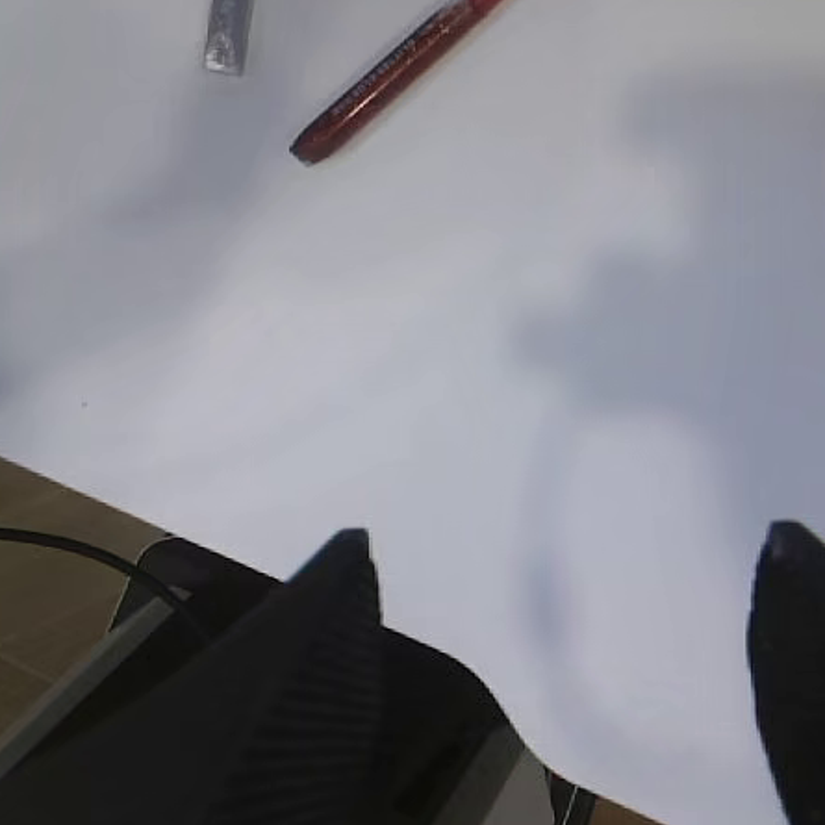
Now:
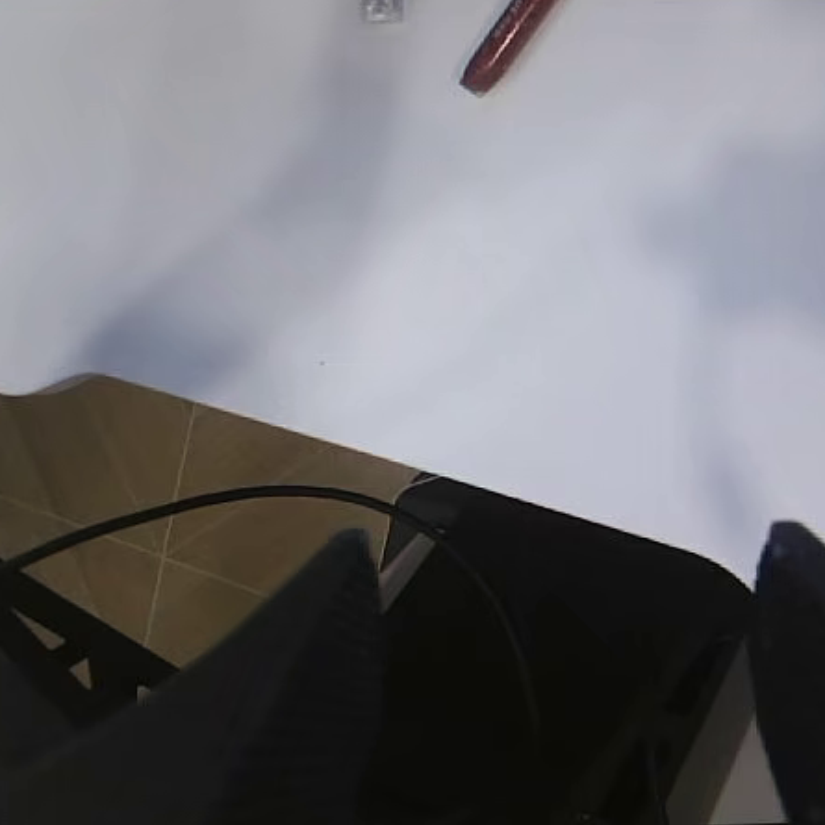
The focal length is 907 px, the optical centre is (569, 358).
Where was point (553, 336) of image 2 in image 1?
[346, 412]
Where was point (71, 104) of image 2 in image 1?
out of view
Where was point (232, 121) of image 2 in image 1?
[36, 136]
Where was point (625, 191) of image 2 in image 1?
[440, 284]
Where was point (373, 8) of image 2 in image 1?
[213, 57]
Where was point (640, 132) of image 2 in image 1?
[463, 231]
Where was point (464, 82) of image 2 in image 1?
[294, 150]
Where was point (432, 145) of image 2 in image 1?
[253, 202]
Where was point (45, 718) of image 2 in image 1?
out of view
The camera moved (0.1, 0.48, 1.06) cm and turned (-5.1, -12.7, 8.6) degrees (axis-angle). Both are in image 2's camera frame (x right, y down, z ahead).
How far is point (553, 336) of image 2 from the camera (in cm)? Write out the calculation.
Same point in image 1: (346, 412)
Lens distortion: small
Without the rotation = (346, 412) rotated by (5.1, 12.7, -8.6) degrees = (555, 348)
Disparity in y = 348 - 336 = 12 px
Pixels from centre = 348 - 358 = -10 px
Depth = (focal length * move down - pixels from centre * move ahead) / disparity = (907 * 0.48 - (-10) * 1.06) / 12 = (435.36 - (-10.6)) / 12 = 445.96 / 12 = 37.2 cm
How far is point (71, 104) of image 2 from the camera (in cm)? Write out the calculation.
Same point in image 1: out of view, so can't triangulate
Estimated depth ~ 45.7 cm
